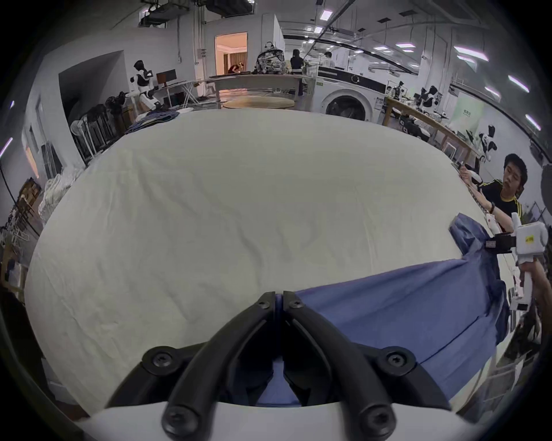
What's the distance from my viewpoint to pixel column 285, row 104? Use mm. 1279
how far away is pixel column 266, row 234 from the camera in this shot
Use mm. 229
Tell me the distance between the camera and pixel column 193, row 280. Use mm. 179
am i right that pixel column 295, row 191 is further from camera than pixel column 174, row 269 yes
Who's closer to the camera, pixel column 326, row 104 or pixel column 355, row 331? pixel column 355, row 331
Distance between pixel column 295, row 191 and pixel column 285, row 104 please
Use mm. 1434
